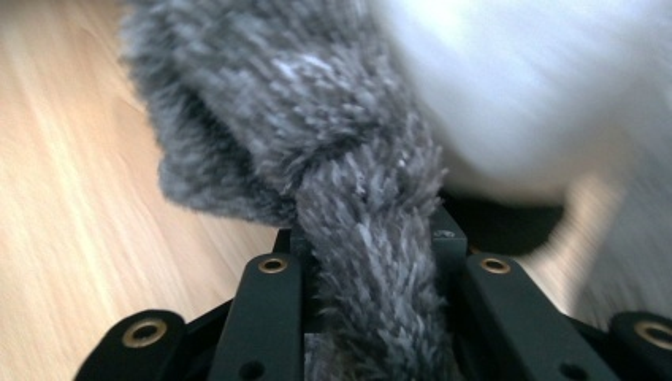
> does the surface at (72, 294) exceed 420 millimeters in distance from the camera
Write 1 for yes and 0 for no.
0
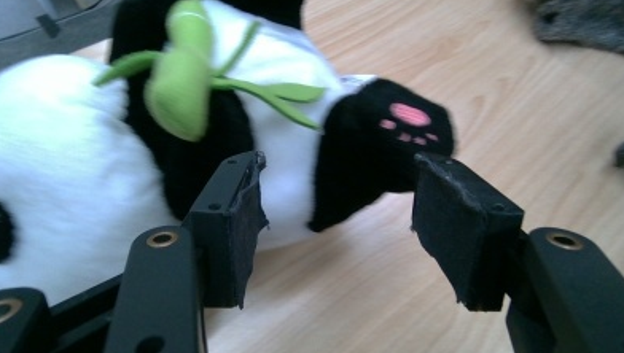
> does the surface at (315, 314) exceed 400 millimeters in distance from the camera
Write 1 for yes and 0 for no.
0
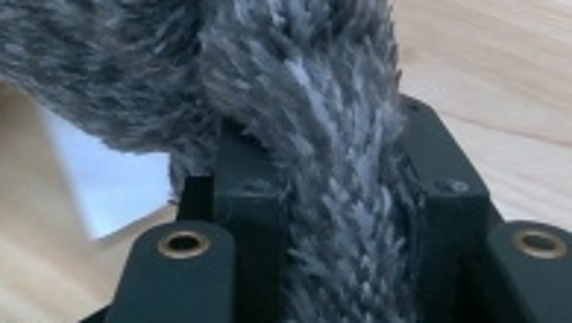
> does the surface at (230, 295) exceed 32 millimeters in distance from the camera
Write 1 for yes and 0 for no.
1
